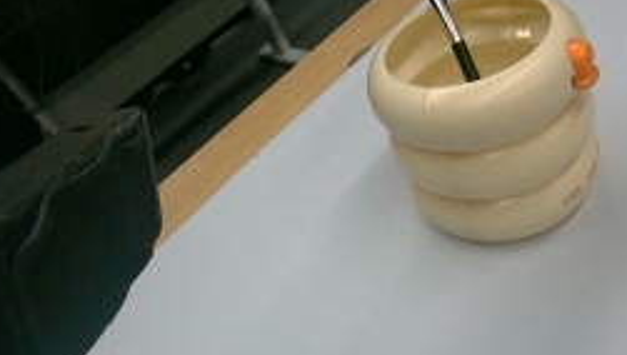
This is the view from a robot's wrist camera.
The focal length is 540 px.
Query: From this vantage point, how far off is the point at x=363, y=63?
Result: 0.456 meters.
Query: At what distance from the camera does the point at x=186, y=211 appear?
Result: 0.440 meters.
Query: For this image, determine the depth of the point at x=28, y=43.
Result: 1.544 meters.
